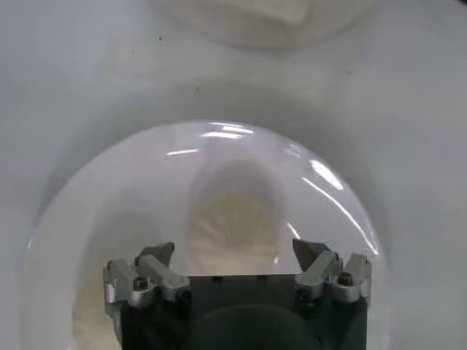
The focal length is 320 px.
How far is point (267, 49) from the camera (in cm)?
30.9
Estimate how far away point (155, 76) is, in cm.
30.0
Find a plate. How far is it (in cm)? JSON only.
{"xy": [144, 197], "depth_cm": 27.9}
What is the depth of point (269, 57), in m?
0.309
